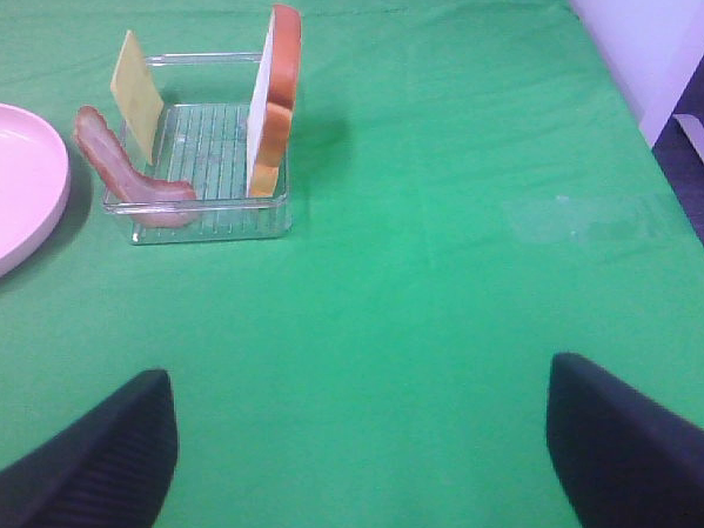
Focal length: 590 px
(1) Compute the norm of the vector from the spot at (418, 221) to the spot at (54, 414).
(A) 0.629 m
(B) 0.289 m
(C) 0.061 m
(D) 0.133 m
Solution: B
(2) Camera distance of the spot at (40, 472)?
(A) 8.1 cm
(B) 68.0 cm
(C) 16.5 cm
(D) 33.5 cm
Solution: A
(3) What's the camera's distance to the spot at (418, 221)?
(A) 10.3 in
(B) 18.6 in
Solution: B
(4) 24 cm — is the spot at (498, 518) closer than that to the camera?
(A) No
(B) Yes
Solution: A
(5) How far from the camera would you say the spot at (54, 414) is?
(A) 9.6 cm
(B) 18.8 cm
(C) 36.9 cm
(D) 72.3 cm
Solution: C
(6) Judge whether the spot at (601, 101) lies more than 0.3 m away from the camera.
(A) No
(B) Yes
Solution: B
